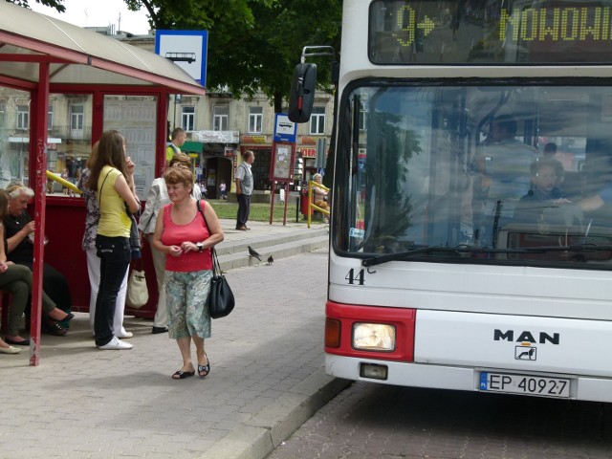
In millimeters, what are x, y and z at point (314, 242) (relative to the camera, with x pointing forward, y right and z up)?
(22734, 180, -286)

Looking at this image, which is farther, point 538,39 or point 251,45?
point 251,45

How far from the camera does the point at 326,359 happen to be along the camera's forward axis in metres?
6.52

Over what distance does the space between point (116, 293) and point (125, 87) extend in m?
2.32

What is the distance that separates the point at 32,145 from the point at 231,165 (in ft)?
207

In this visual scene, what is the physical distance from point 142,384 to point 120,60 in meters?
2.59

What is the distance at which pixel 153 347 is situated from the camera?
877 centimetres

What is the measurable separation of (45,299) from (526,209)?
4511 mm

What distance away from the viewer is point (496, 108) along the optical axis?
616 cm

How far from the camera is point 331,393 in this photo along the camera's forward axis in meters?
7.48

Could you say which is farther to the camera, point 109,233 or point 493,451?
point 109,233

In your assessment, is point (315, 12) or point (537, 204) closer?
point (537, 204)

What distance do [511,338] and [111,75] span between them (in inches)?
203

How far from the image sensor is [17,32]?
6.39 m

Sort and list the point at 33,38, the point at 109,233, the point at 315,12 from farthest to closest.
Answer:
the point at 315,12 → the point at 109,233 → the point at 33,38

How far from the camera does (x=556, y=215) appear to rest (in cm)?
605

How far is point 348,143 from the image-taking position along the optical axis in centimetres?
640

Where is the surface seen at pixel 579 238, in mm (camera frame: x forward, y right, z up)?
(6008, 1599, -53)

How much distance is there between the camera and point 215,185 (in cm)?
7325

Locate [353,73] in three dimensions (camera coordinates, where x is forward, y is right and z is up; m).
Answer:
(6.39, 0.29, 0.97)

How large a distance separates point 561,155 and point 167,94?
189 inches

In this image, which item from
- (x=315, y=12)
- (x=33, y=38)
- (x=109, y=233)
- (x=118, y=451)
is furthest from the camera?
(x=315, y=12)

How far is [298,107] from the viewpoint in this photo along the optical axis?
6625 millimetres
